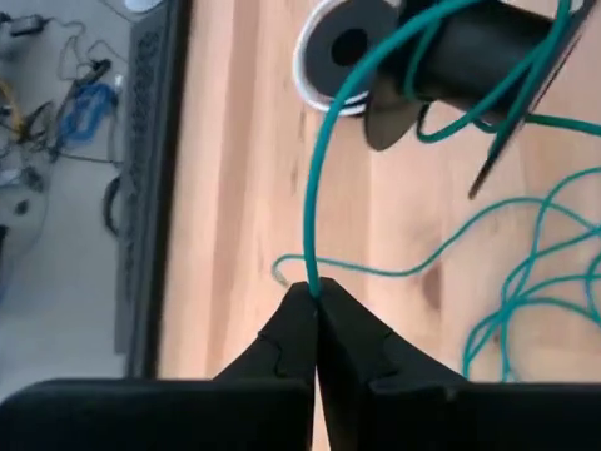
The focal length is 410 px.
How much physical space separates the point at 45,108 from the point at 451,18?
236.1 cm

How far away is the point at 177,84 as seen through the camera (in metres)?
0.371

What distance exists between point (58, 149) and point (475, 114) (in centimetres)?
215.2

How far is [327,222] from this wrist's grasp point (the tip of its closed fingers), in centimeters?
17.5

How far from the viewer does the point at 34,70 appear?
2096 millimetres

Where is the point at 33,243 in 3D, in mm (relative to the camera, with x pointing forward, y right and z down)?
(1851, -1271, 87)

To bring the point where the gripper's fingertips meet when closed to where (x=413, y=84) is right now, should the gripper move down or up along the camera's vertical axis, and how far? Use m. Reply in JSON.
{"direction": "up", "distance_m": 0.059}

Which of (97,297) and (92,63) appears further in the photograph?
(92,63)

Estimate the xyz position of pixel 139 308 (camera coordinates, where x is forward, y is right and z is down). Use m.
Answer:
(0.334, -0.136, 0.070)

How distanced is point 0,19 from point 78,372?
6.517ft

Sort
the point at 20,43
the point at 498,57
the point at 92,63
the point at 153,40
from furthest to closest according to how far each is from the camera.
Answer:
the point at 20,43 > the point at 92,63 > the point at 153,40 > the point at 498,57

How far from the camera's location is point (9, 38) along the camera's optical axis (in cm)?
226.3

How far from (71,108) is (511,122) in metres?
2.146

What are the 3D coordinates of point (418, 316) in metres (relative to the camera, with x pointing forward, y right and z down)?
(0.245, 0.070, 0.054)

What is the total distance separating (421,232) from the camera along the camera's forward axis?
0.251 metres

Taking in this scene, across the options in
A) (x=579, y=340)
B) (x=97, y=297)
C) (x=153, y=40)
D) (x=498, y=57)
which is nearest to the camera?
(x=498, y=57)

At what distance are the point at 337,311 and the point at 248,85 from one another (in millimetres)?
292

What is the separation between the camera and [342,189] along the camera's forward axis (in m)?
0.282

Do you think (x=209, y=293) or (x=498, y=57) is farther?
(x=209, y=293)

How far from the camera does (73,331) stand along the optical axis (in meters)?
1.608

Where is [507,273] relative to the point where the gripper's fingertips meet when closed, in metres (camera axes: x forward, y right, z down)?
(0.116, 0.108, 0.006)

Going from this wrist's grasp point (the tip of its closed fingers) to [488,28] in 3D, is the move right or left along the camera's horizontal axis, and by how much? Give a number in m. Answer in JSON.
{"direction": "right", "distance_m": 0.042}

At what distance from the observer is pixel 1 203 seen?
205.2 centimetres

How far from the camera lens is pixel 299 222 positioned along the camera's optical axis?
0.294m

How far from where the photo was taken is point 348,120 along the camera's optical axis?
0.287 metres

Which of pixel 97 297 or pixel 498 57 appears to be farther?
pixel 97 297

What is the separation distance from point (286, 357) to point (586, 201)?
0.702 ft
